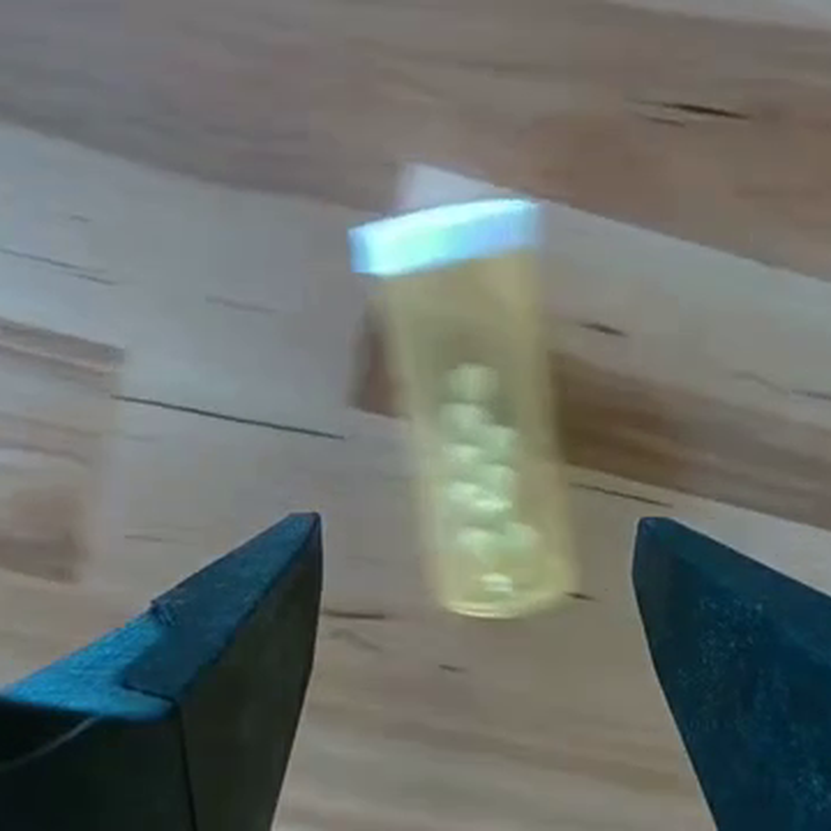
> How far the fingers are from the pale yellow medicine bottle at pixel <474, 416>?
Around 0.027m.
